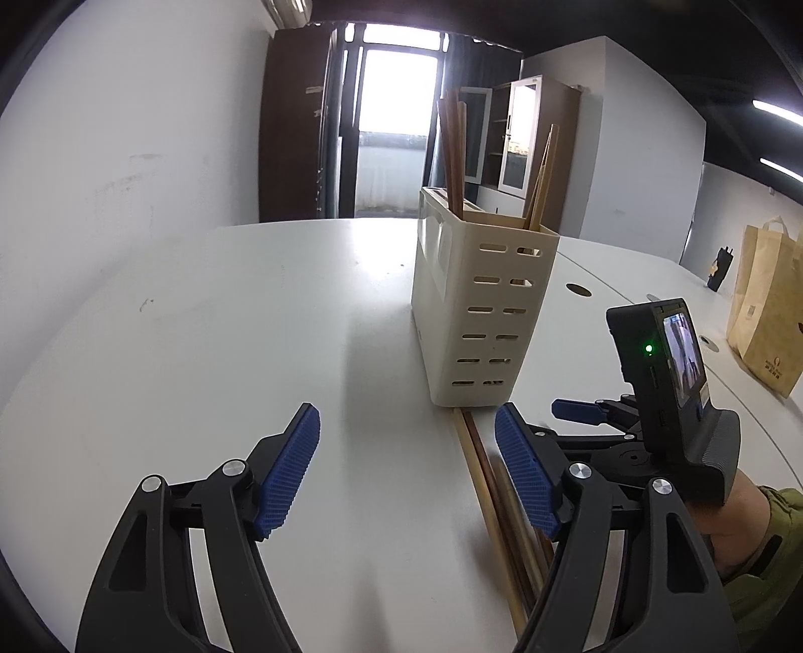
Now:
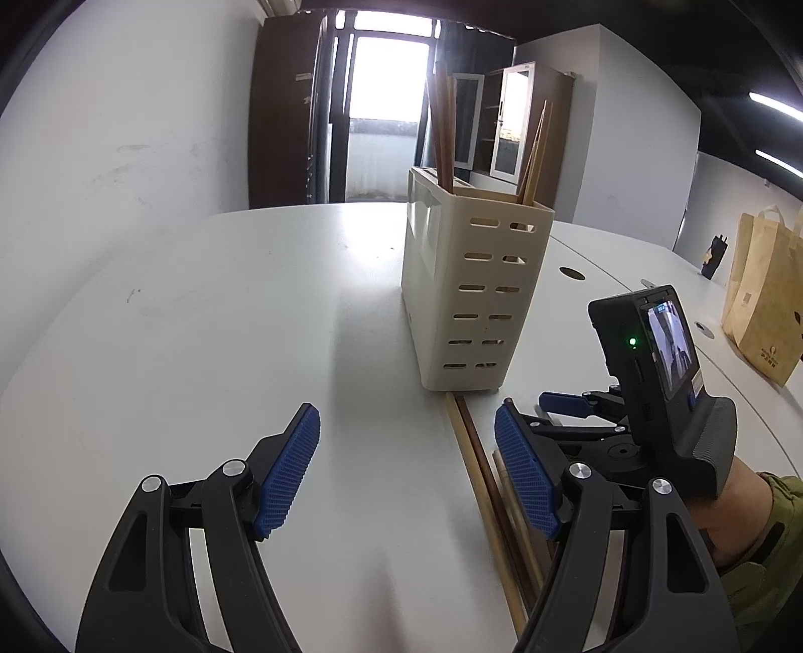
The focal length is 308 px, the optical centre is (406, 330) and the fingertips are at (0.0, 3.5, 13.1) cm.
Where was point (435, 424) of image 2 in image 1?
[443, 439]
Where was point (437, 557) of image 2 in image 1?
[441, 565]
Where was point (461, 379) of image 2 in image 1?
[469, 396]
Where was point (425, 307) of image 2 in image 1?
[435, 325]
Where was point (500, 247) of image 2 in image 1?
[507, 271]
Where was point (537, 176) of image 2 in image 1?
[544, 199]
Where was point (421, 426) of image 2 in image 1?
[429, 441]
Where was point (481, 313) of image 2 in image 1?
[489, 333]
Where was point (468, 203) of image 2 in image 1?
[477, 229]
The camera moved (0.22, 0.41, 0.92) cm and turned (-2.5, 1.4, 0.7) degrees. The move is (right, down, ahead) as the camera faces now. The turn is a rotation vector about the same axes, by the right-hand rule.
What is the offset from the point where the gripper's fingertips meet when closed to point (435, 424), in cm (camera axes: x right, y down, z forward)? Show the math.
In image 1: (443, 439)
Lens distortion: small
Corrected for the turn = (443, 439) rotated by (2.5, -1.4, -0.7) degrees = (436, 423)
Shift in x = 436 - 435 = 1 px, too small to triangulate
Depth by eye ≈ 23.9 cm
Right of the camera ≈ 2.3 cm
Down from the camera ≈ 7.5 cm
Offset = (right, down, depth) - fingertips = (2.3, 7.5, 23.9) - (0.0, 3.5, 13.1) = (2.3, 4.0, 10.8) cm
Between the fingers? no
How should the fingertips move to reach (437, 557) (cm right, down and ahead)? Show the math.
In image 1: (441, 565)
Lens distortion: too large to triangulate
Depth by eye ≈ 14.9 cm
Right of the camera ≈ 1.8 cm
Down from the camera ≈ 13.8 cm
Offset = (right, down, depth) - fingertips = (1.8, 13.8, 14.9) - (0.0, 3.5, 13.1) = (1.8, 10.3, 1.8) cm
Between the fingers? no
